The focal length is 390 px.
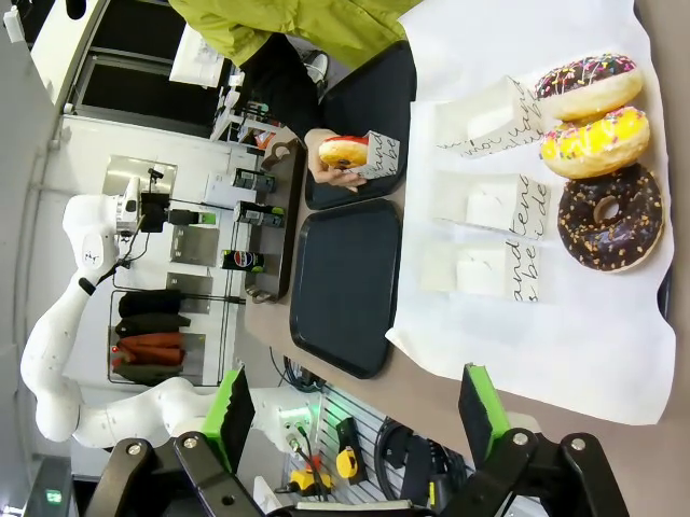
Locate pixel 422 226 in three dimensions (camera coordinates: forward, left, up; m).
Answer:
(0.435, -0.086, 0.045)

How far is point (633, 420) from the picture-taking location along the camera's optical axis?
224 mm

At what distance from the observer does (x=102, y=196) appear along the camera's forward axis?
2.335 feet

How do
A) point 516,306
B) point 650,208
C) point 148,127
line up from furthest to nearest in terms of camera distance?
1. point 148,127
2. point 516,306
3. point 650,208

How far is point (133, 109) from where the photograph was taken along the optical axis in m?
3.540

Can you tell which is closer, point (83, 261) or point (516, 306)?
point (516, 306)

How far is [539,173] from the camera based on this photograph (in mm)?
338

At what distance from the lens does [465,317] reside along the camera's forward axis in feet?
1.305

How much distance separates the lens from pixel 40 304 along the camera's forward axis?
3131 mm

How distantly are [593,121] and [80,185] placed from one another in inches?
167.34

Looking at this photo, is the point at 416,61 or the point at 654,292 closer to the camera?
the point at 654,292

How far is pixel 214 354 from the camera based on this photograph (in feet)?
12.738

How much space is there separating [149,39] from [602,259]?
4788 mm

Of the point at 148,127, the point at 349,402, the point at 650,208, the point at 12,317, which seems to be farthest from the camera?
the point at 148,127

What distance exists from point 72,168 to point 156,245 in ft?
4.109

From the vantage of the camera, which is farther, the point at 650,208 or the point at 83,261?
the point at 83,261

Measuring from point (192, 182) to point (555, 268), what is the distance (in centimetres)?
402.2

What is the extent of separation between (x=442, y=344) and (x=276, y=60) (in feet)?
1.922

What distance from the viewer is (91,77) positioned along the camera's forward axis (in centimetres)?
327.0

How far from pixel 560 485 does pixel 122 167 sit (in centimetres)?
426.1

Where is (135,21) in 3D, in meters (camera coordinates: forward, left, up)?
(3.379, 2.412, 2.813)

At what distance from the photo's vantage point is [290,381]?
1.038m

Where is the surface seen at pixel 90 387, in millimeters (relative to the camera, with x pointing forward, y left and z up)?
(3383, 2713, -1285)
